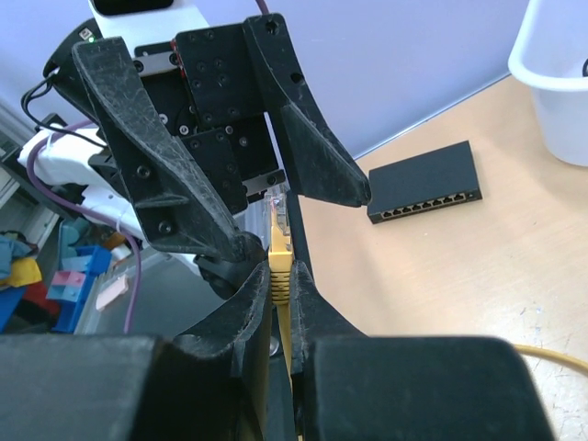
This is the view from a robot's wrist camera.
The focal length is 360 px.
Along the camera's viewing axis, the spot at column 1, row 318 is 1.729 m out.
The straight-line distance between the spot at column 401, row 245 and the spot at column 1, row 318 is 2.032 m.
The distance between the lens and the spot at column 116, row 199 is 0.488 m.
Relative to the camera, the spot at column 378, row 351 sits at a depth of 0.034 m.
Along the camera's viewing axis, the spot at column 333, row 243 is 0.584 m out.
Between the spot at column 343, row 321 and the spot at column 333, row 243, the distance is 0.500 m.
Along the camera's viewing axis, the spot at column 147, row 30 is 0.191 m out.
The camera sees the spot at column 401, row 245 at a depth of 0.508 m.
